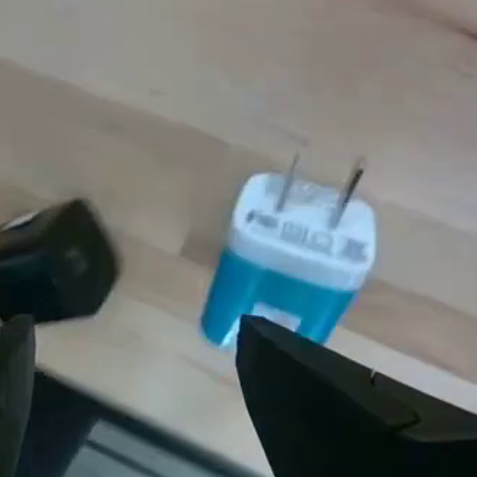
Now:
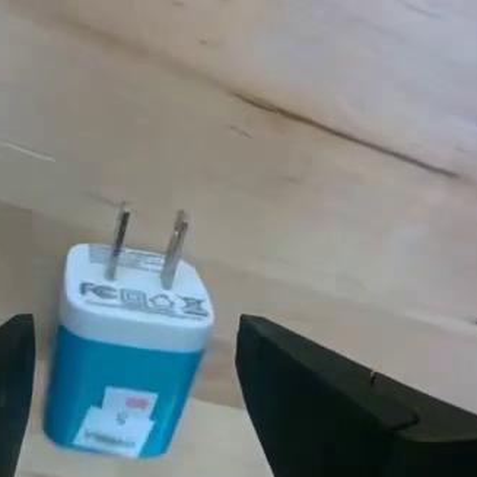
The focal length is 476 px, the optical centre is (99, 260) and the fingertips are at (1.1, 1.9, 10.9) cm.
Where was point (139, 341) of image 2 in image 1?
[292, 271]
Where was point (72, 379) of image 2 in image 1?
[228, 291]
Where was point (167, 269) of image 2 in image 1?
[338, 208]
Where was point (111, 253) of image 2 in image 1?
[283, 187]
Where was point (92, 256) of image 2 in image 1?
[269, 186]
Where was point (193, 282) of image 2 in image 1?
[362, 225]
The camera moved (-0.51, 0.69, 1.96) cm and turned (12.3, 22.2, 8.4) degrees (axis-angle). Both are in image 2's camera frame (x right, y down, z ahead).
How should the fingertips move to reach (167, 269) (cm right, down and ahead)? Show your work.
Same point in image 1: (338, 208)
Lens distortion: small, but there's too little parallax to triangulate reliably
Estimated depth ≈ 11.1 cm
Right of the camera = (x - centre x) · depth / focal length = (167 - 99) · 11.1 / 476 = 1.6 cm
Down from the camera = (y - centre y) · depth / focal length = (269 - 260) · 11.1 / 476 = 0.2 cm
Offset = (right, down, depth) - fingertips = (1.6, 0.2, 11.1) - (1.1, 1.9, 10.9) = (0.5, -1.7, 0.2) cm
Is that point where the fingertips would close? maybe
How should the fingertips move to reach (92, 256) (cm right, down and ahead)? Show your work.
Same point in image 1: (269, 186)
Lens distortion: small
Corrected for the turn = (269, 186) rotated by (-12.3, -22.2, -8.4) degrees = (73, 282)
Disparity in y = 282 - 256 = 26 px
Pixels from centre = 282 - 260 = 22 px
Depth = (focal length · move down - pixels from centre · move ahead) / disparity = (476 · 0.69 - 22 · 1.96) / 26 = (328.44 - 43.12) / 26 = 285.32 / 26 = 11.0 cm
Right of the camera = (x - centre x) · depth / focal length = (92 - 99) · 11.0 / 476 = -0.2 cm
Down from the camera = (y - centre y) · depth / focal length = (256 - 260) · 11.0 / 476 = -0.1 cm
Offset = (right, down, depth) - fingertips = (-0.2, -0.1, 11.0) - (1.1, 1.9, 10.9) = (-1.3, -2.0, 0.1) cm
Is that point where the fingertips would close? no
